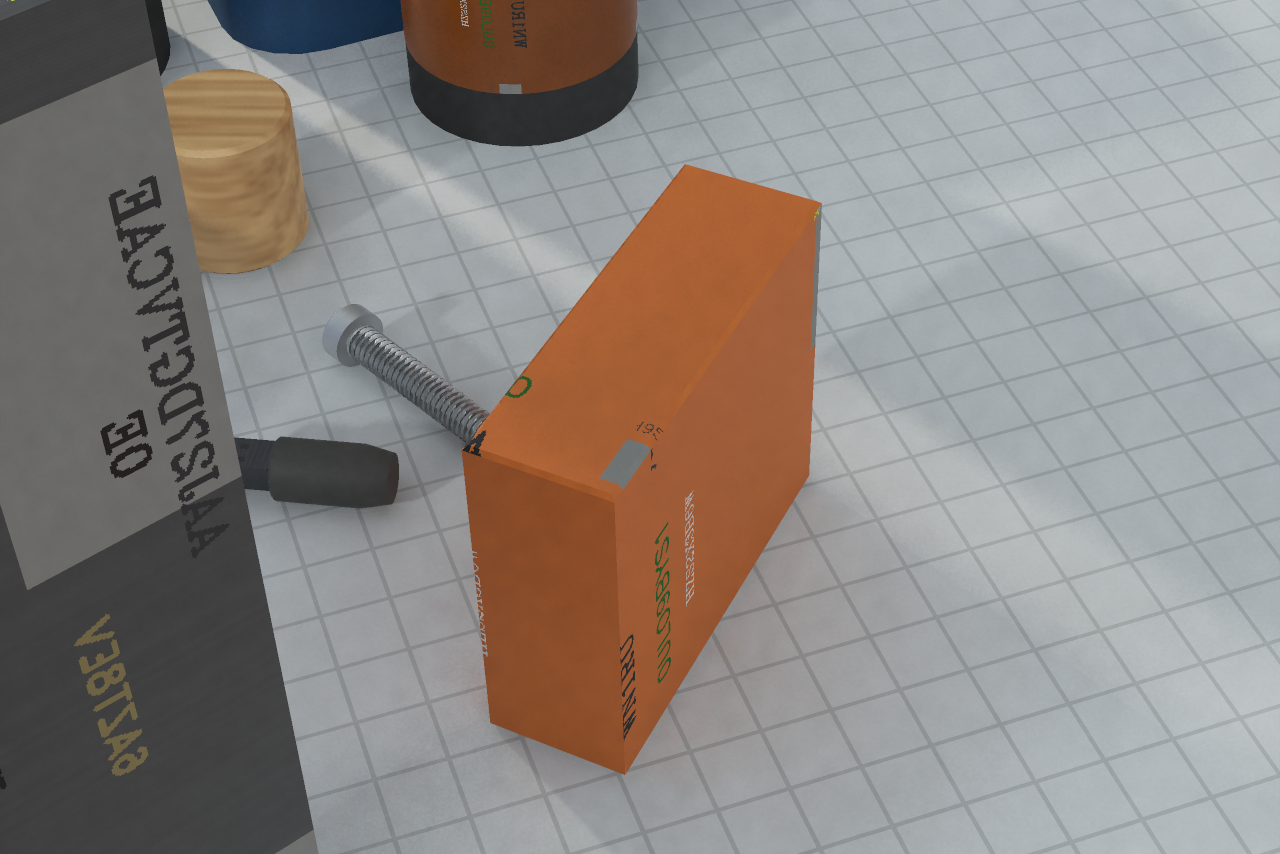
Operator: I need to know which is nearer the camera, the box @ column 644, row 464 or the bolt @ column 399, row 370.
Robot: the box
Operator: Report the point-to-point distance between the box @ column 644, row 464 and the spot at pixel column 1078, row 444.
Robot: ~13.2 cm
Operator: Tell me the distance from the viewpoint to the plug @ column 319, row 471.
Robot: ~42.9 cm
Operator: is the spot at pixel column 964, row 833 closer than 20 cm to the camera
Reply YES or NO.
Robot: NO
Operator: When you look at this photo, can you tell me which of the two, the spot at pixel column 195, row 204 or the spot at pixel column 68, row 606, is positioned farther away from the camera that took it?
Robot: the spot at pixel column 195, row 204
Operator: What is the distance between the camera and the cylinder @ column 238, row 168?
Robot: ~47.0 cm
